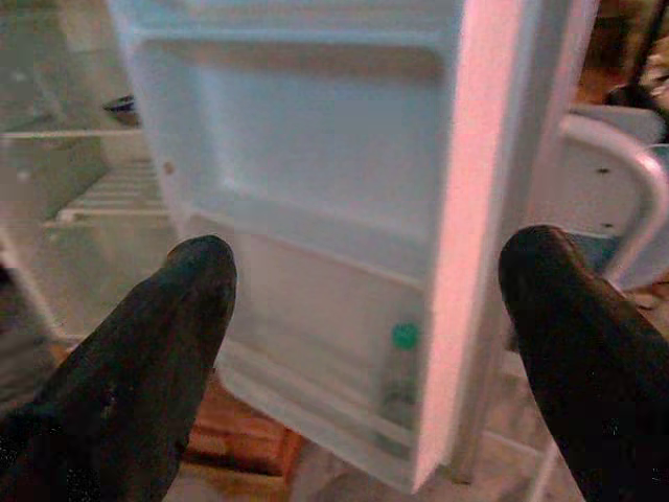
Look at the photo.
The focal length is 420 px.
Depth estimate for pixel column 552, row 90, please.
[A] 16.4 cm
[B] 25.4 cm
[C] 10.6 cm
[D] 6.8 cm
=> [B] 25.4 cm
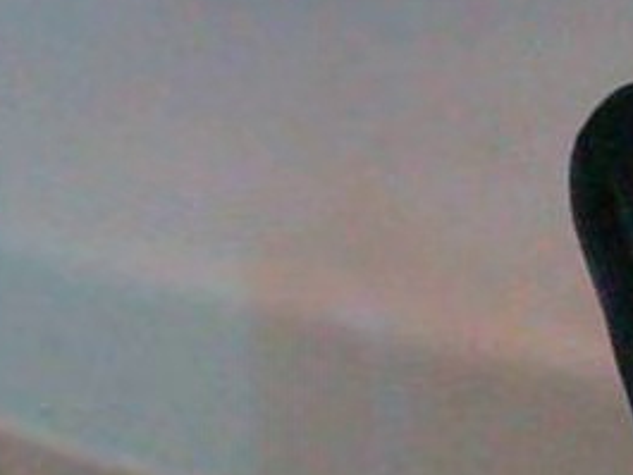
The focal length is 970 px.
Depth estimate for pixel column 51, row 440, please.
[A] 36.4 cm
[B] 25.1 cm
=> [B] 25.1 cm
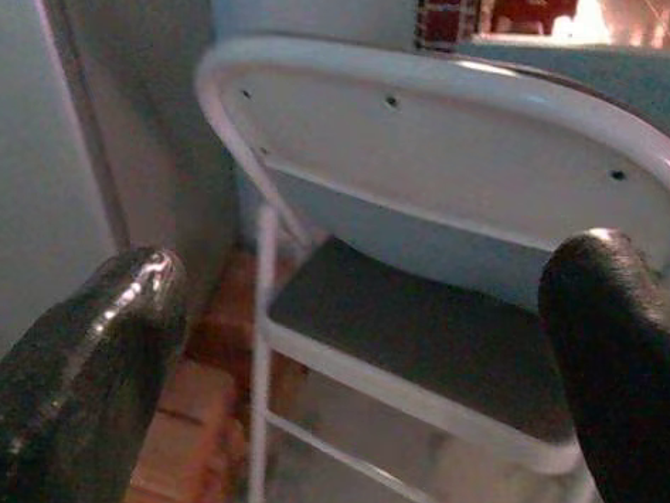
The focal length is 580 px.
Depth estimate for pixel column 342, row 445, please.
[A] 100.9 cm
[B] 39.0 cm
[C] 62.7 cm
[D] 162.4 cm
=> [A] 100.9 cm
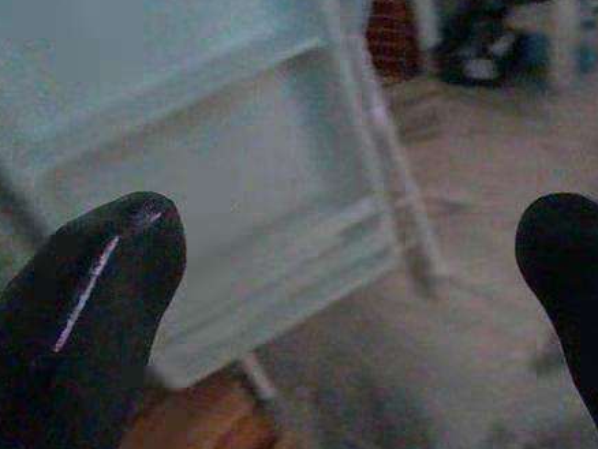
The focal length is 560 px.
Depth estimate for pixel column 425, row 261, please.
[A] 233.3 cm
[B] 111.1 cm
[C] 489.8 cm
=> [B] 111.1 cm
